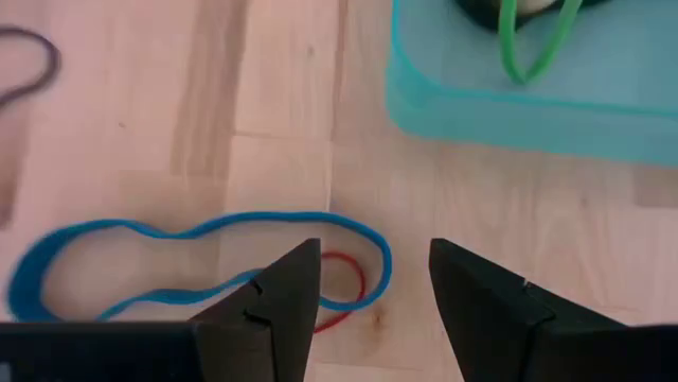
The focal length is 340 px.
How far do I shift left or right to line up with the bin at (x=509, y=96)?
To line the gripper up with the bin at (x=509, y=96), it needs to move 0.068 m to the right.
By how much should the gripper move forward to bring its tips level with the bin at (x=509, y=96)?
The along-axis distance from the fingertips to the bin at (x=509, y=96) works out to 0.070 m.
